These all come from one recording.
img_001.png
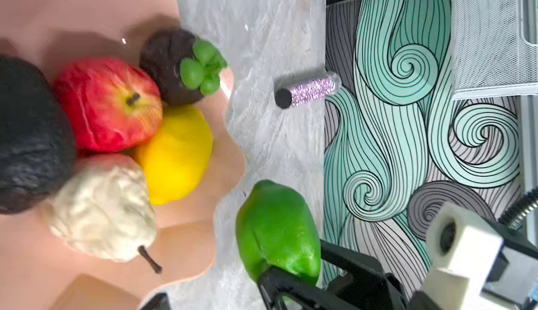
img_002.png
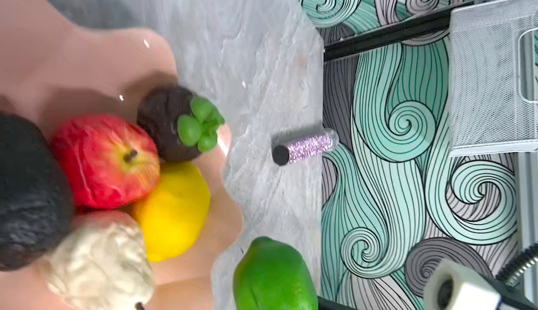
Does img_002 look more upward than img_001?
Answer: yes
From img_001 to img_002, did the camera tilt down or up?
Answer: up
